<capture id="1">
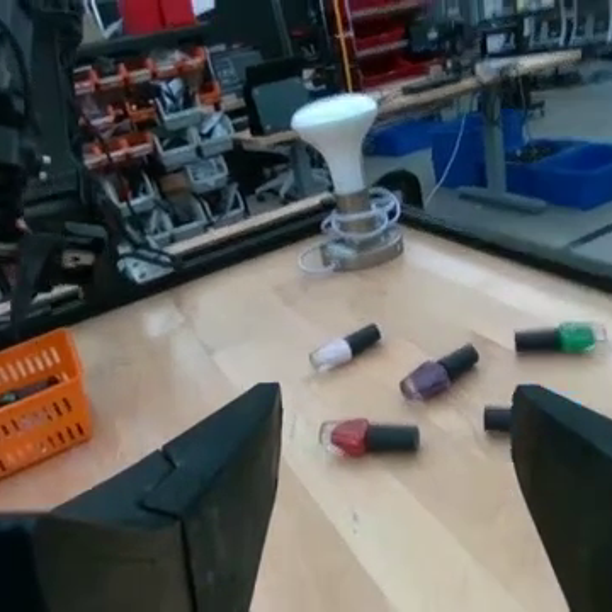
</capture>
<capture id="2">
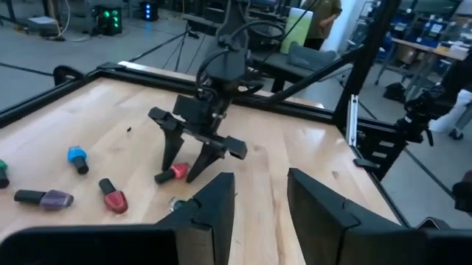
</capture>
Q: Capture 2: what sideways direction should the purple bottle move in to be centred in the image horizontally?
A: right
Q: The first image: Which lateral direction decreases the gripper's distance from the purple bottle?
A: right
